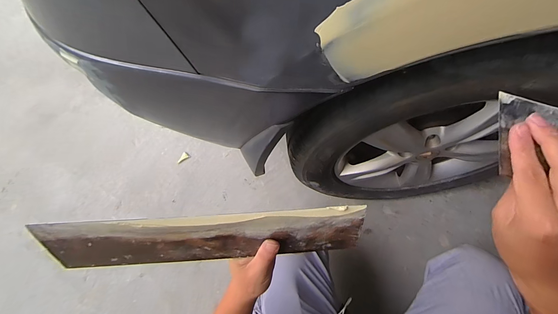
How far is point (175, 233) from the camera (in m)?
0.32
